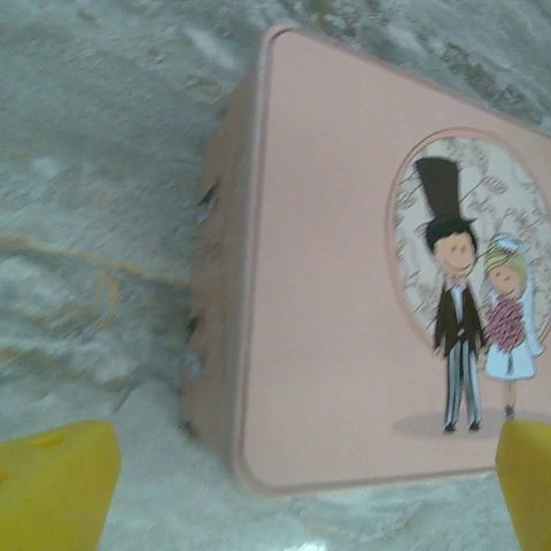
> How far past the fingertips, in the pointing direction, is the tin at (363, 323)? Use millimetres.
82 millimetres
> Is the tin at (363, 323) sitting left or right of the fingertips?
Right
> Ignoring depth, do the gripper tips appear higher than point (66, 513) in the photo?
Yes
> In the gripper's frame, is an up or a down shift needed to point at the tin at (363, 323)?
Down
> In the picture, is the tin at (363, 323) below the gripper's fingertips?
No
